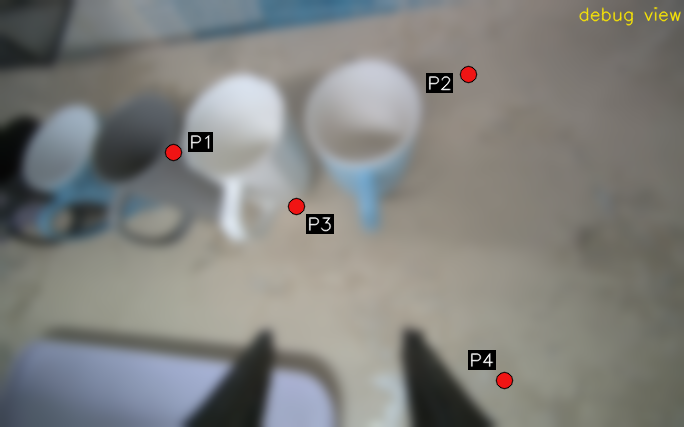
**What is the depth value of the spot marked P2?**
About 28.2 centimeters

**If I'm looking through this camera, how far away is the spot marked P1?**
About 18.9 centimeters

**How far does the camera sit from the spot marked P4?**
About 19.9 centimeters

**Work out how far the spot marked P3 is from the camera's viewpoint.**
About 27.8 centimeters

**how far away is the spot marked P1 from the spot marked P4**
About 31.9 centimeters

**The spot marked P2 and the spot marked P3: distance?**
About 24.8 centimeters

